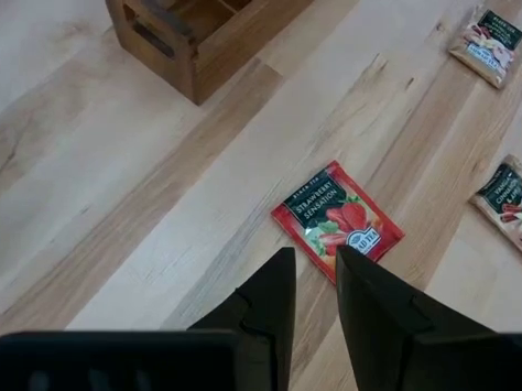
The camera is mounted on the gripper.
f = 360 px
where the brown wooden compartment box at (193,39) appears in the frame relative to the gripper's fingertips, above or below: Above.
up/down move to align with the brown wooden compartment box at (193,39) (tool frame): 3 inches up.
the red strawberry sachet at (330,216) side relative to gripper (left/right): Right.
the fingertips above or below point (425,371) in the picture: Above.
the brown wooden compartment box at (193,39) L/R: Left.
